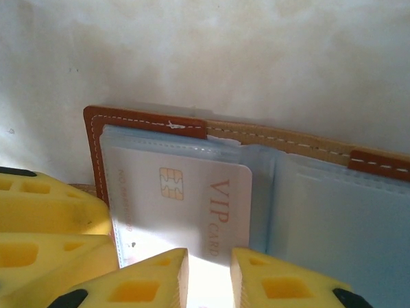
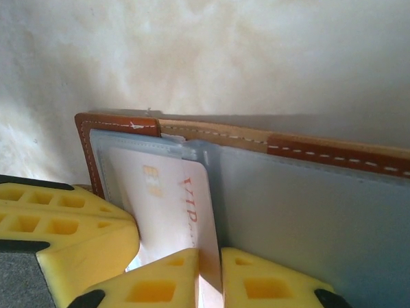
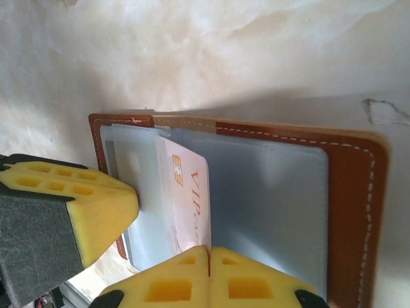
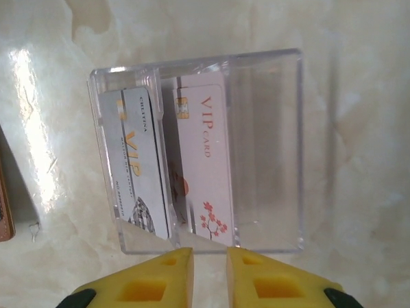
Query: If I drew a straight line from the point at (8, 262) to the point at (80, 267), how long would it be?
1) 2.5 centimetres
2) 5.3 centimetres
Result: 2
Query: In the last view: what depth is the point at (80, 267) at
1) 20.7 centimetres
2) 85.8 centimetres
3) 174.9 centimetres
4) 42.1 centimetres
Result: 1
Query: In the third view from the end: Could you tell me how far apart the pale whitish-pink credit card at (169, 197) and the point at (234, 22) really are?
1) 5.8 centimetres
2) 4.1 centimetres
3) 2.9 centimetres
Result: 1
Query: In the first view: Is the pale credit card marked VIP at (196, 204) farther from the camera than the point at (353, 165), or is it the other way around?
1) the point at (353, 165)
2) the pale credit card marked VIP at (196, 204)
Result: 2
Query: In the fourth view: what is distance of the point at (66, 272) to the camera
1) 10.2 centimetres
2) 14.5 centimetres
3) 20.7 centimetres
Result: 3
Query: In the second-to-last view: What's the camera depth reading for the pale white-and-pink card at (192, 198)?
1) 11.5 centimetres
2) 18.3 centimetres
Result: 1
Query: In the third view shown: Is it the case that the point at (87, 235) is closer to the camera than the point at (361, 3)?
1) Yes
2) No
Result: 2
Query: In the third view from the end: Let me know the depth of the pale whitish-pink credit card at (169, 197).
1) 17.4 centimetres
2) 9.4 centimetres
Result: 2
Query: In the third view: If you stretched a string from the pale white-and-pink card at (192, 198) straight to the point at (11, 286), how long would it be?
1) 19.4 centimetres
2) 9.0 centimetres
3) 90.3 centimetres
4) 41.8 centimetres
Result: 2
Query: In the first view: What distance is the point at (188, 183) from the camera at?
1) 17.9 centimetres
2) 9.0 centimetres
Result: 2
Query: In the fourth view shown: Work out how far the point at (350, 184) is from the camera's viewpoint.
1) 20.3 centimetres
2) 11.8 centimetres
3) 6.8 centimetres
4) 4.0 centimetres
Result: 1
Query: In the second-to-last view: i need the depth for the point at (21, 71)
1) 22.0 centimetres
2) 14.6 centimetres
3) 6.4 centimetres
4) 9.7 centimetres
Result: 1
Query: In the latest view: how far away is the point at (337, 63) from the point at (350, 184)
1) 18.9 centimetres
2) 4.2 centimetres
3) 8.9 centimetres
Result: 3
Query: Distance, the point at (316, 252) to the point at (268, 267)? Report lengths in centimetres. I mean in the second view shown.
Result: 1.4 centimetres
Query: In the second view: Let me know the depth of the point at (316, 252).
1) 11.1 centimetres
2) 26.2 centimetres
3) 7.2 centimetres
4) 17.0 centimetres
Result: 3
